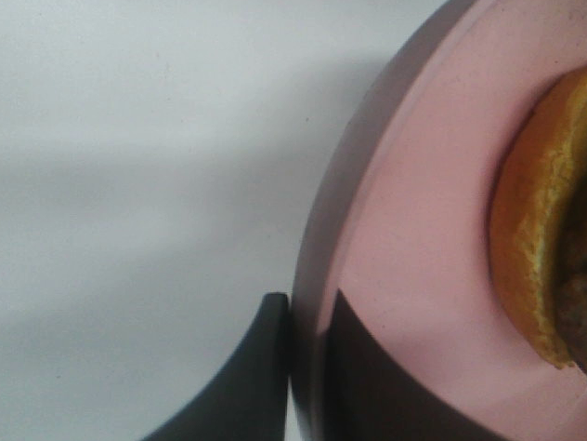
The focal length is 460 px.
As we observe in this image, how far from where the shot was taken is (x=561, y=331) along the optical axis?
0.14 metres

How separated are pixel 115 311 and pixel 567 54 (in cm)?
20.1

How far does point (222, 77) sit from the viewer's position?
0.20 m

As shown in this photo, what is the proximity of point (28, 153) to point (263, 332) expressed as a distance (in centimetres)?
13.5

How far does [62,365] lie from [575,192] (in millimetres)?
212

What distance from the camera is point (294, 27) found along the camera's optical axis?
21.3 cm

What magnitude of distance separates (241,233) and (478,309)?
12.4cm

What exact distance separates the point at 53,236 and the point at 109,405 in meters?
0.09

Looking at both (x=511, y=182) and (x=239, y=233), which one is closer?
(x=511, y=182)

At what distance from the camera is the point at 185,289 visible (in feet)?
0.76

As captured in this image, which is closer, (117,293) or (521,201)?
(521,201)

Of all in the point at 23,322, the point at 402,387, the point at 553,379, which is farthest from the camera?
the point at 23,322

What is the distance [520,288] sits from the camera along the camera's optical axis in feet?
0.46

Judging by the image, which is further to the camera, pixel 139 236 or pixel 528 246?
pixel 139 236

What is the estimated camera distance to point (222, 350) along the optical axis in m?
0.25

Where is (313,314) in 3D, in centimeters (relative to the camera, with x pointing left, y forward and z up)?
(-0.4, 9.6, -1.9)

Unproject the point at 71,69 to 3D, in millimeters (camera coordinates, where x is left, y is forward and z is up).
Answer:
(84, 175, 57)

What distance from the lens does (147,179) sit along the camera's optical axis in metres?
0.20

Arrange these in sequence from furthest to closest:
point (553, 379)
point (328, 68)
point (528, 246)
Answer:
point (328, 68), point (553, 379), point (528, 246)

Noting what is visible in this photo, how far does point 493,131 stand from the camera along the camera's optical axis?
0.437ft

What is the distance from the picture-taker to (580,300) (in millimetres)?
131

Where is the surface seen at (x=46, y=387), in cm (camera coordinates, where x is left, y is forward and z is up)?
(11.0, 21.1, -7.4)

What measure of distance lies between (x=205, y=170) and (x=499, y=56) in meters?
0.14
